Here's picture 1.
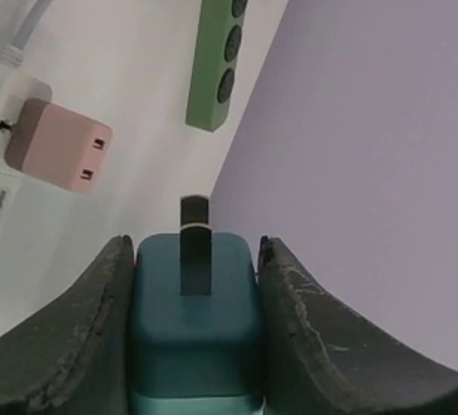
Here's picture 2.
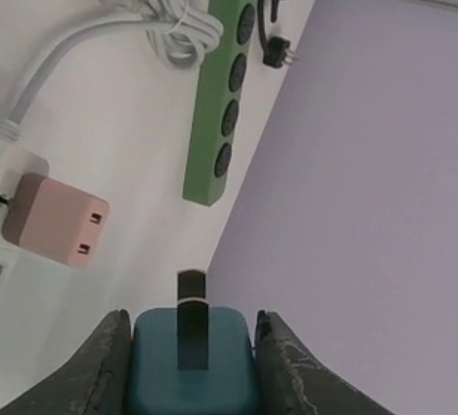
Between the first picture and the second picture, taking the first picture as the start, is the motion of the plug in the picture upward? No
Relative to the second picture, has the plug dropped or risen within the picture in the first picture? Risen
